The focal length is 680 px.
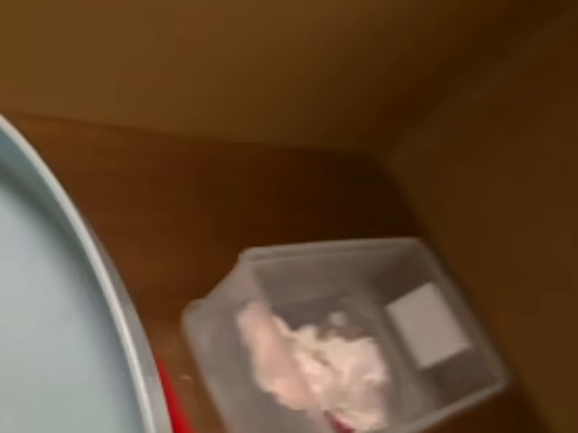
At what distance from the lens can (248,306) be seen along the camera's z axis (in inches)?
21.84

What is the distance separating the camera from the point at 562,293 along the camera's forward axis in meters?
0.953

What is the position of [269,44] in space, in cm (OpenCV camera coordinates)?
(-2.4, -18.0, 73.4)

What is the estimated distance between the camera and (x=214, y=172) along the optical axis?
2.591ft

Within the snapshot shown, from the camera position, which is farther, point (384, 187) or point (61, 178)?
point (384, 187)

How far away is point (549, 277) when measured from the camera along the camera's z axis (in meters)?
0.961

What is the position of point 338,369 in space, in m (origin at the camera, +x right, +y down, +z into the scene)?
(0.044, 0.147, 0.661)

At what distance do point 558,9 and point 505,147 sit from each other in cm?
18.2

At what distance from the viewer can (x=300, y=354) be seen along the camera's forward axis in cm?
64.1

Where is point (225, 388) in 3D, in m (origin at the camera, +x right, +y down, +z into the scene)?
(-0.058, 0.152, 0.595)

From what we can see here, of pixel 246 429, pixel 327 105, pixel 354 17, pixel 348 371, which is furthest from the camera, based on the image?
pixel 327 105

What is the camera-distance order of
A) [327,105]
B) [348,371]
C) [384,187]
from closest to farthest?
[348,371] → [327,105] → [384,187]

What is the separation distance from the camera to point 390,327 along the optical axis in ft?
2.704

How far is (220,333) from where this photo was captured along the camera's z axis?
60.6 centimetres

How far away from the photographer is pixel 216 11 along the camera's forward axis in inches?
25.65

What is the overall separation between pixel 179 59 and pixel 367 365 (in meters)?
0.360

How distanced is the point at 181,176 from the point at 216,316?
0.689ft

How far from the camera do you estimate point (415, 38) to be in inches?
33.75

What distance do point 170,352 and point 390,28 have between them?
1.507ft

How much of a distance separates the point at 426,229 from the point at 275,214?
0.324 meters

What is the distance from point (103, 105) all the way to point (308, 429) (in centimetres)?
37.9

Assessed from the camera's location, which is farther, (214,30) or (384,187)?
(384,187)

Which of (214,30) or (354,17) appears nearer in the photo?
(214,30)
